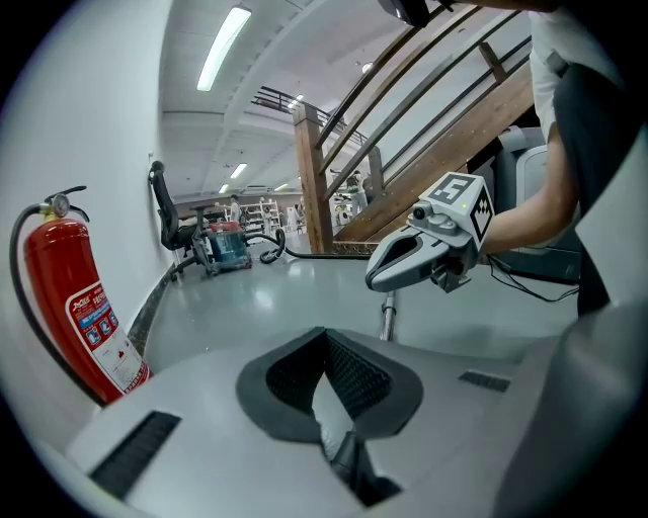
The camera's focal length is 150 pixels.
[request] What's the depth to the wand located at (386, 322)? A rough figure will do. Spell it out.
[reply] four hundred twenty-one millimetres
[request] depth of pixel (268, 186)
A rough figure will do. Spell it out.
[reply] five thousand two hundred twelve millimetres
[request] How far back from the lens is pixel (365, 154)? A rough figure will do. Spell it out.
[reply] eight hundred ninety-one millimetres
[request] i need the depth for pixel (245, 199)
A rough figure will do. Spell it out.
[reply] five thousand two hundred eight millimetres
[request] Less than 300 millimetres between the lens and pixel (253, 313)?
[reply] no
